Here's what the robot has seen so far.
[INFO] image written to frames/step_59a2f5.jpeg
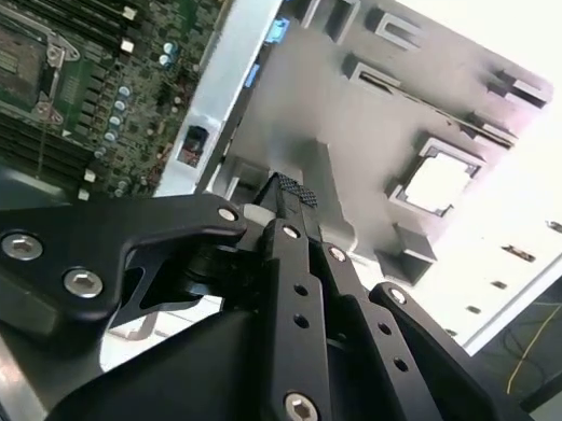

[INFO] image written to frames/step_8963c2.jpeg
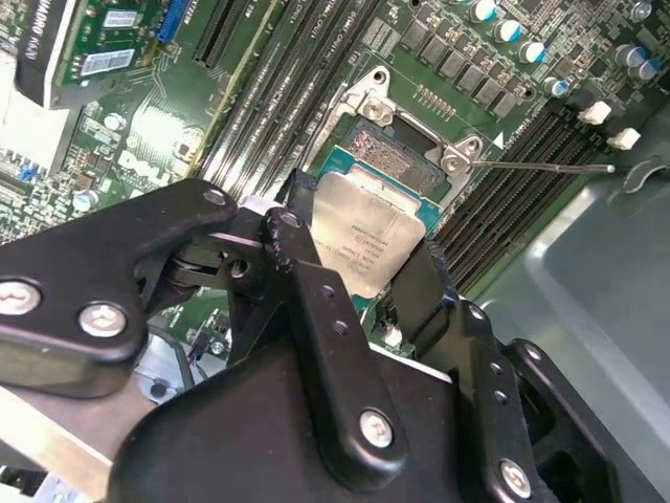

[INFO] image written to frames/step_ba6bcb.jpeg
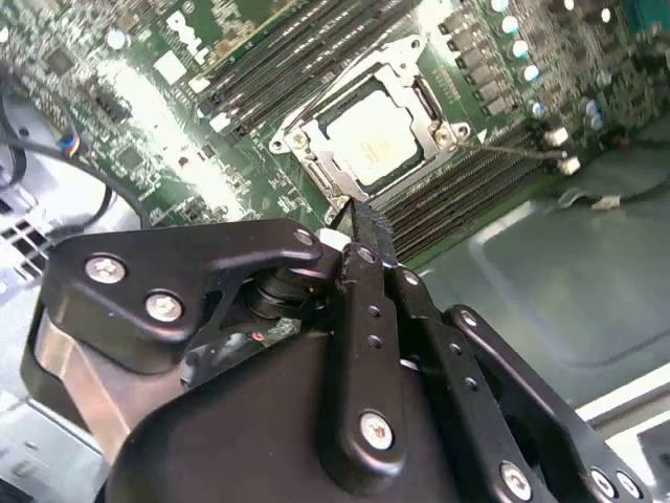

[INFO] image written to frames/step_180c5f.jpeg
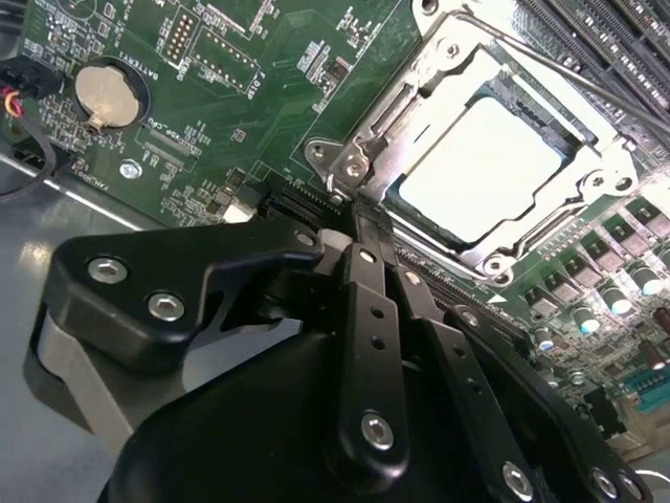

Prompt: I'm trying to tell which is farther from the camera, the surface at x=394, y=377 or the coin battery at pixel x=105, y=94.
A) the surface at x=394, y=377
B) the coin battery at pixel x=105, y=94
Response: B

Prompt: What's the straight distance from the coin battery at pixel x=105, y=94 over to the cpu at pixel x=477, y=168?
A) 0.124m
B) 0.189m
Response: A

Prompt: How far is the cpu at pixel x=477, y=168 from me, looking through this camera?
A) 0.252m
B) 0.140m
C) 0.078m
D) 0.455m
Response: B

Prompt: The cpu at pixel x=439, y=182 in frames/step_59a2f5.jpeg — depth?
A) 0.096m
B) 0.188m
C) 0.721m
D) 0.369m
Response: D

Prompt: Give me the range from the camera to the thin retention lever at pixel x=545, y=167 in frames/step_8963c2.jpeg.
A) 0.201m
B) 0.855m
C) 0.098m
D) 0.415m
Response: A

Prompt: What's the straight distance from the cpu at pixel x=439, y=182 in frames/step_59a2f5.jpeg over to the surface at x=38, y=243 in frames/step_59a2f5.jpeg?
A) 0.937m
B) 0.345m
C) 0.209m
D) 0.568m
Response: B

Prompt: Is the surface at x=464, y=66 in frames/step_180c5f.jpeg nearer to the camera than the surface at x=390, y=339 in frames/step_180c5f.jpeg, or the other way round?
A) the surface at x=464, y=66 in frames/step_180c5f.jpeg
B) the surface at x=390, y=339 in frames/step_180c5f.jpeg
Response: B

